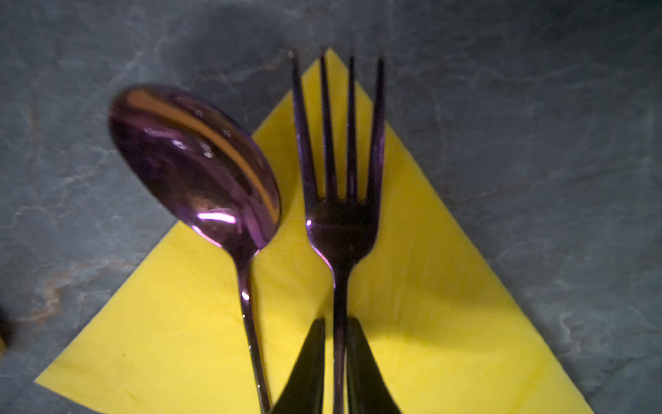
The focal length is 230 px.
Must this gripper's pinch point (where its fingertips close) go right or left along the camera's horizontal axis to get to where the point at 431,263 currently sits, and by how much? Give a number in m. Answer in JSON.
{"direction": "right", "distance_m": 0.034}

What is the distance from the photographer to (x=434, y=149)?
0.066 meters

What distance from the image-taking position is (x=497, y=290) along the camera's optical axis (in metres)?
0.080

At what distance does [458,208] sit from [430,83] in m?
0.036

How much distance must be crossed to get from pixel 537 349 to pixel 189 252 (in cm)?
13.7

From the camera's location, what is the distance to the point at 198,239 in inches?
3.38

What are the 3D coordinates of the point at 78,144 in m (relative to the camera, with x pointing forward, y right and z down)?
(0.078, -0.086, -0.017)

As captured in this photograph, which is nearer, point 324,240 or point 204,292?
point 324,240

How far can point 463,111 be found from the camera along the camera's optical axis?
0.203 ft

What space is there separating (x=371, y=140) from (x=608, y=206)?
72 mm

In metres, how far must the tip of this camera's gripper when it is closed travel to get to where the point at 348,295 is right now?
0.019

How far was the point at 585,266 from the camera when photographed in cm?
7.5

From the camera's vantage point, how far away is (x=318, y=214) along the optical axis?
72 millimetres

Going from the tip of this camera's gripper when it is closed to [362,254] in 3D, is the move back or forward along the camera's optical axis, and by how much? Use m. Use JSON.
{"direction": "back", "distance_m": 0.018}

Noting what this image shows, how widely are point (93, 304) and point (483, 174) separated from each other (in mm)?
172

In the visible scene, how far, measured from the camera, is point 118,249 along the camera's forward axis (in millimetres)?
94

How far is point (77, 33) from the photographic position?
0.065 metres

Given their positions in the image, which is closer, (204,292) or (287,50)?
(287,50)

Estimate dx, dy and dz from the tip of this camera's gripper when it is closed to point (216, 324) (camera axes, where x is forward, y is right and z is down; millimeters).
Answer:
(8, -51, 1)

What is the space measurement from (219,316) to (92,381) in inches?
3.62

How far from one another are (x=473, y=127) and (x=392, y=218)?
33 millimetres

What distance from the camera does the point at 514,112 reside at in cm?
6.1

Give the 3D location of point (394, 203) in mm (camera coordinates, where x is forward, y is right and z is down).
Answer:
(72, 19, 1)

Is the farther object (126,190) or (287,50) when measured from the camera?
(126,190)

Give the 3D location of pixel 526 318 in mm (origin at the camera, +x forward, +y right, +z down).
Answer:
(85, 70, 41)
